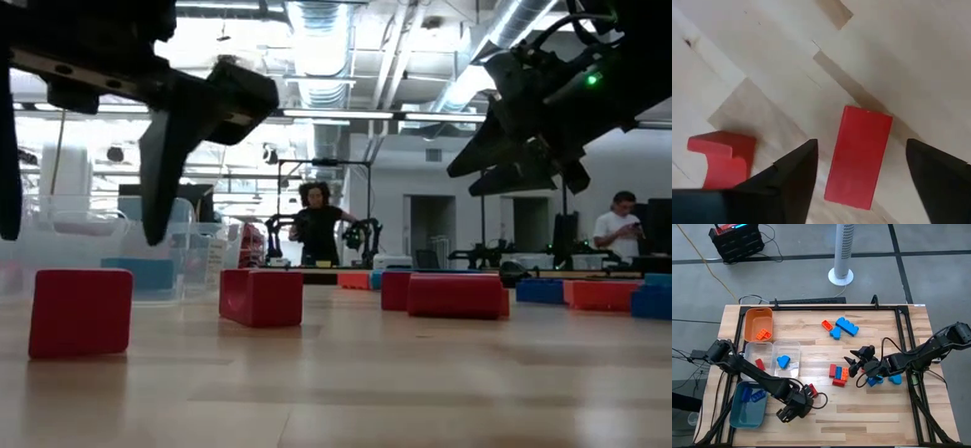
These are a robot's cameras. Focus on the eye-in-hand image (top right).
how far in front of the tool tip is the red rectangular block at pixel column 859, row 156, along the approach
I'd say 1.2 cm.

